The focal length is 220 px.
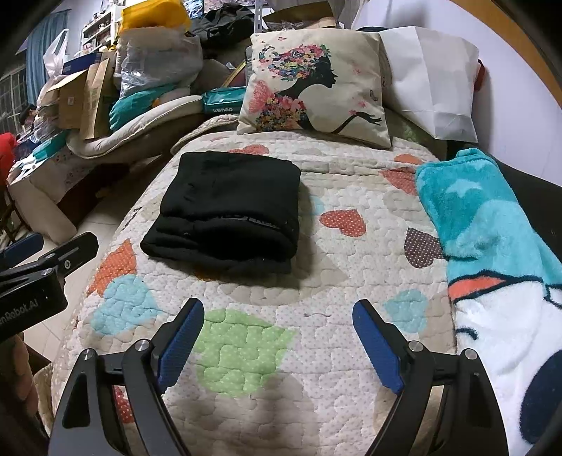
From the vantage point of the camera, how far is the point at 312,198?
0.32m

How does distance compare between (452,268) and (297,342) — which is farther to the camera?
(452,268)

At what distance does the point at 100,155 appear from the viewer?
20.68 inches

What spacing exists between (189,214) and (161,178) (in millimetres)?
249

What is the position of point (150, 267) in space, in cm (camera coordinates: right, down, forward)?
(-15.1, 3.1, 22.4)

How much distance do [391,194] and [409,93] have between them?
0.36m

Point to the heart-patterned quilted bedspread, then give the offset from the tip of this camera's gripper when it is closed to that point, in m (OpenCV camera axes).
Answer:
[246, 343], offset (-0.029, 0.052, 0.042)

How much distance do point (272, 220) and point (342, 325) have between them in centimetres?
11.8

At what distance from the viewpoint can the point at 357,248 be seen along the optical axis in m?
0.25

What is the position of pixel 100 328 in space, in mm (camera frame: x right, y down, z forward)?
(-195, 95, 164)

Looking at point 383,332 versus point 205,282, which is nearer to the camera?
point 383,332

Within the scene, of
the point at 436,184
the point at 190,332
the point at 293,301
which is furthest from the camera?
the point at 436,184

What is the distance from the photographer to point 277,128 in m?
0.47

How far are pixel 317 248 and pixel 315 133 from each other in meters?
0.34

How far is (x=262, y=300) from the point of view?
0.20m

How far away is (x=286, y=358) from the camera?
6.40 inches

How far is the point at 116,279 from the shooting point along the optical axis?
21.2cm

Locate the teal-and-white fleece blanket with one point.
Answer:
(491, 228)

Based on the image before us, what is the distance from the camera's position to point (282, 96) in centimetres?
41.6
